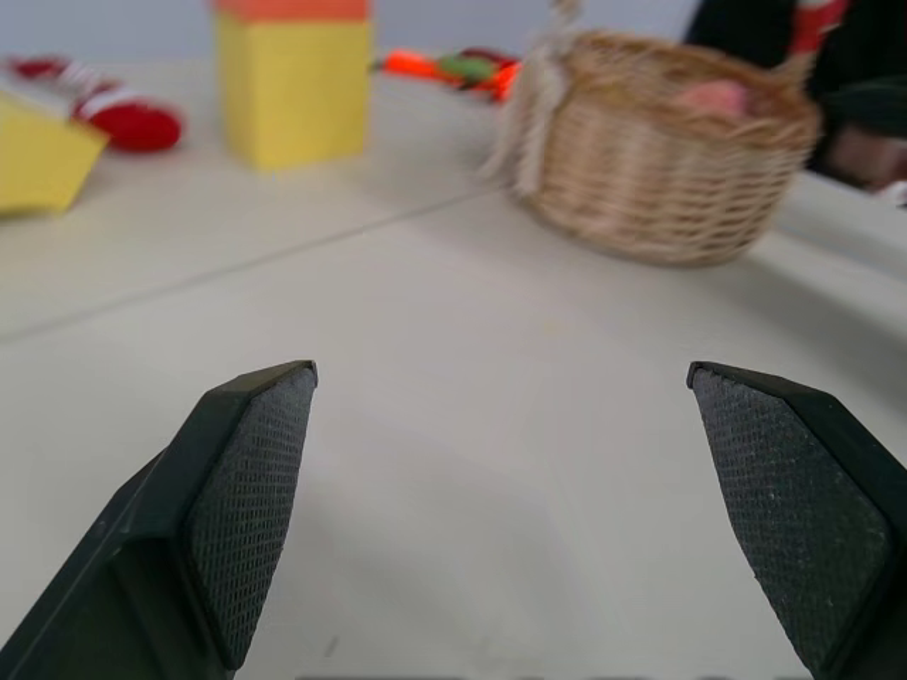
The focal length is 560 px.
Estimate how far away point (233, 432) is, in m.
0.07
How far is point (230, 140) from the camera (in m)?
0.41
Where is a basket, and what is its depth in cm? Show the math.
Position in the image: (666, 157)
Edge pixels: (509, 90), (815, 144)
Span in the image = √((815 − 509)² + (144 − 90)²) = 311 px
Real span ≈ 19.6 cm
Distance from the camera = focal length × real span ÷ span in the image = 560 × 19.6 ÷ 311 = 35.3 cm
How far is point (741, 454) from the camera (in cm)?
8.7
